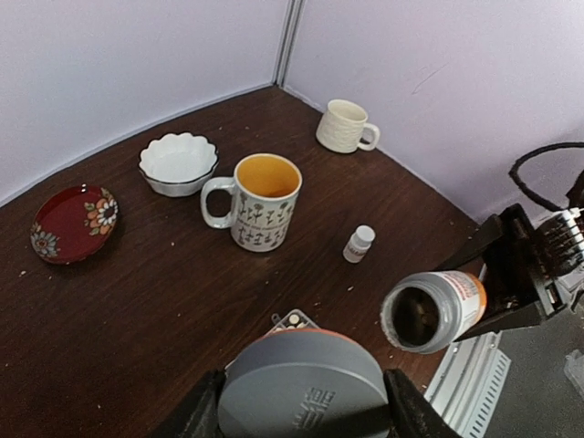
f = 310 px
Q: To crop this photo so the cream mug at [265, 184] is cut out but the bottle at [359, 242] stays in, which side should be trimmed: right or left?
A: left
Q: Which would a vertical shutter slit moving right-to-left across the frame expose first, the bottle at [359, 242] or the cream mug?
A: the bottle
